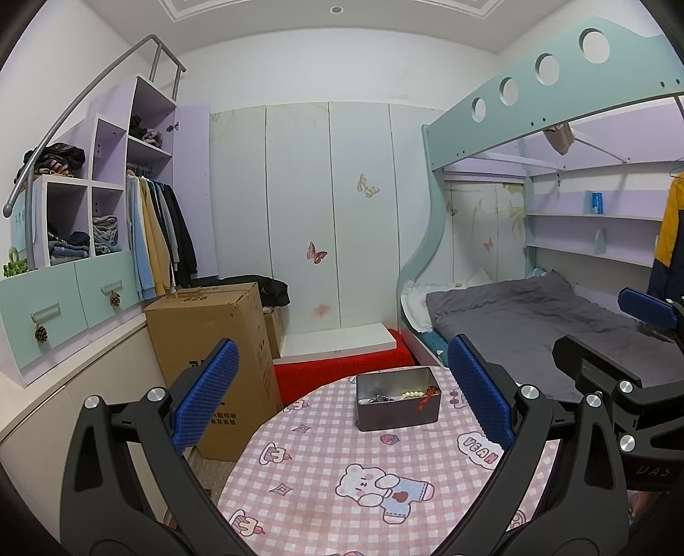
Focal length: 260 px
Guess how far point (350,274) is from the lens. Use m. No need to be exact.
Answer:
1.6 m
Is point (263,241) set back farther from the camera than point (360,365)?
Answer:
yes
how far away is point (248,254) from the camera in this shot
Use m. No need to be exact.
Answer:
1.5 m
In this picture, how far from the camera is point (336,76), in m? No need to be exact.
Answer:
1.4 m
i need the depth for point (167,183)
Use m. No need to be exact.
Answer:
1.3 m
